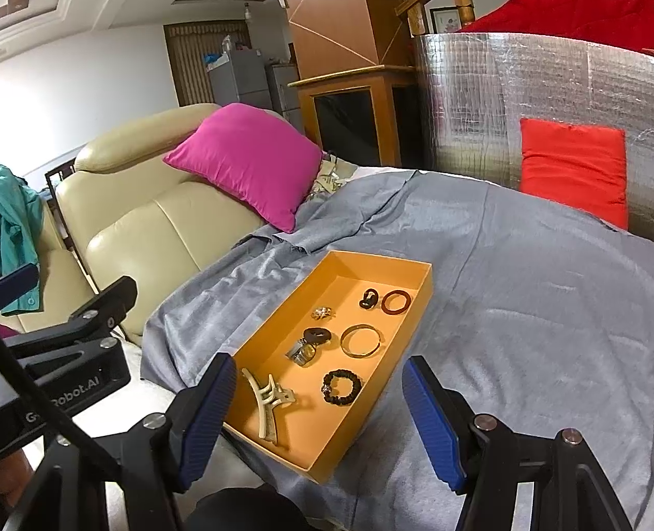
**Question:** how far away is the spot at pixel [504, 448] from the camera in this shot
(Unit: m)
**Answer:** 0.072

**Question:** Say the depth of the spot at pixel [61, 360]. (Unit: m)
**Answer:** 0.084

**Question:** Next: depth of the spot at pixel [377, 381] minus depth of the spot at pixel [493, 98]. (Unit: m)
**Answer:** -0.565

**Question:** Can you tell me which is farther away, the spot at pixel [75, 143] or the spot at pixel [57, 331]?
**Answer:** spot at pixel [75, 143]

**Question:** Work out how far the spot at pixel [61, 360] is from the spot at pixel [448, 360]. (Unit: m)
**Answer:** 0.441

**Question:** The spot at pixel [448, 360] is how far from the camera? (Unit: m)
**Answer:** 0.416

